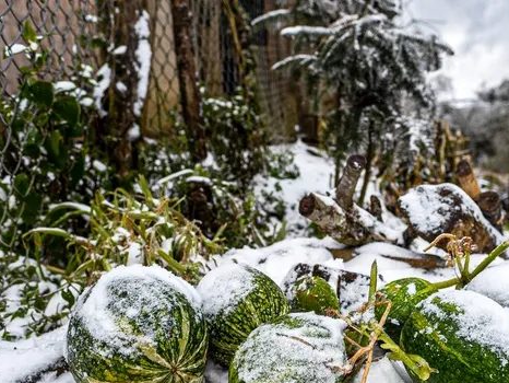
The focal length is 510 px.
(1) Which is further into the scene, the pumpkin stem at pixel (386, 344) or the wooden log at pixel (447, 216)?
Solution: The wooden log.
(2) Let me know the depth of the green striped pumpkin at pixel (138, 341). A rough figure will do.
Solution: Around 68 cm.
